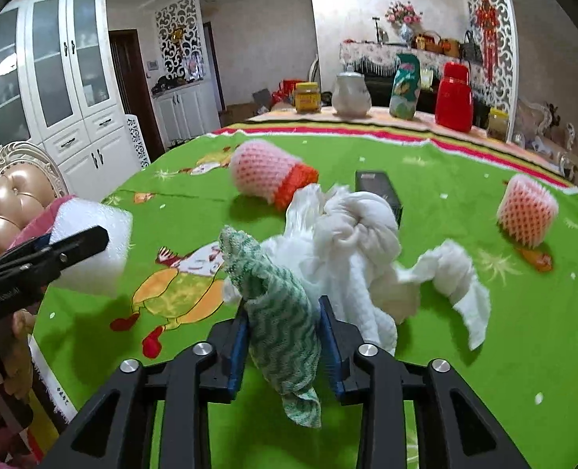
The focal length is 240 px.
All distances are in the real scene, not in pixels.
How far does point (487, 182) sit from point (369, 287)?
15.29 inches

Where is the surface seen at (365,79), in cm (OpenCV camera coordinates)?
(72.4, -146.6, 187.4)

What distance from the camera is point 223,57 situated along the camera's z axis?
327.2 cm

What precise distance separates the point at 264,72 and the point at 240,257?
13.855 ft

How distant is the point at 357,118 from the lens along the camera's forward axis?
660 millimetres

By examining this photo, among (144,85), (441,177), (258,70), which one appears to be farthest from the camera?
(258,70)

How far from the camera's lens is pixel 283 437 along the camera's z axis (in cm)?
10.5

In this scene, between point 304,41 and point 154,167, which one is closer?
point 154,167

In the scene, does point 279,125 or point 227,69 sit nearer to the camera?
point 279,125

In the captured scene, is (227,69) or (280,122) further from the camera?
(227,69)

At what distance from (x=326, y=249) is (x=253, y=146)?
199 millimetres

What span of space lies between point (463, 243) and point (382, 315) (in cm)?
17.7

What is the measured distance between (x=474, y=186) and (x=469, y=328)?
0.987ft

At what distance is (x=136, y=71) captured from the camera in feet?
7.443

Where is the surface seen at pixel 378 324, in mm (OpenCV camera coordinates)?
(48, 47, 117)

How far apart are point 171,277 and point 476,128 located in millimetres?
1034

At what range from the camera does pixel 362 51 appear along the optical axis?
5.790ft

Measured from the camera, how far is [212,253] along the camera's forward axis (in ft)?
0.789

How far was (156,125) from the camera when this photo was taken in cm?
287.0

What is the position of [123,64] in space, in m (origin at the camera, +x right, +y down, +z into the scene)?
(-2.130, -2.267, 2.026)

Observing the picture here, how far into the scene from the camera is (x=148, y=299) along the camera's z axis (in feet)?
0.644

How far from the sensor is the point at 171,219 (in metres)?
0.303

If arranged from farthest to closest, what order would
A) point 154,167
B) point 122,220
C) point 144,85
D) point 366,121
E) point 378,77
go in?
point 144,85
point 378,77
point 366,121
point 154,167
point 122,220
